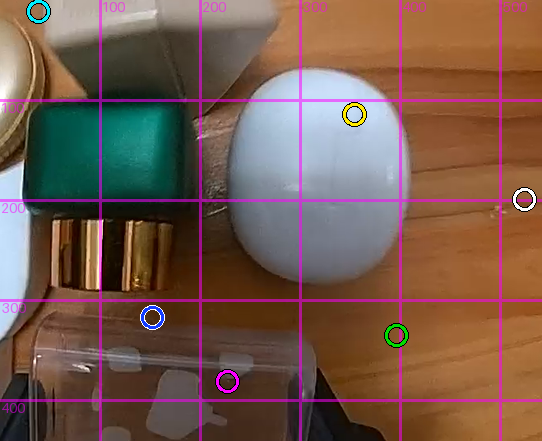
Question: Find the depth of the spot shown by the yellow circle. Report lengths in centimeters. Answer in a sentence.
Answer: The depth is 11.9 centimetres.

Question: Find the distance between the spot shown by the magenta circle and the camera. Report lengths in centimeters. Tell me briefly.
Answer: Maybe 10.2 centimetres.

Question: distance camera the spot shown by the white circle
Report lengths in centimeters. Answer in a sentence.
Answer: The camera is 14.5 centimetres from the spot shown by the white circle.

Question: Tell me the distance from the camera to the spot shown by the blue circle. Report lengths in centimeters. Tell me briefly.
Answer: Around 13.4 centimetres.

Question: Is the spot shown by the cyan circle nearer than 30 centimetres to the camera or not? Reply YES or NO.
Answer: YES

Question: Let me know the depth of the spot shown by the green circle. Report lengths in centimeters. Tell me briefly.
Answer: 13.9 centimetres from the camera.

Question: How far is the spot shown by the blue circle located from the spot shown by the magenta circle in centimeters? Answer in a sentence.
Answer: I get 4.1 centimetres.

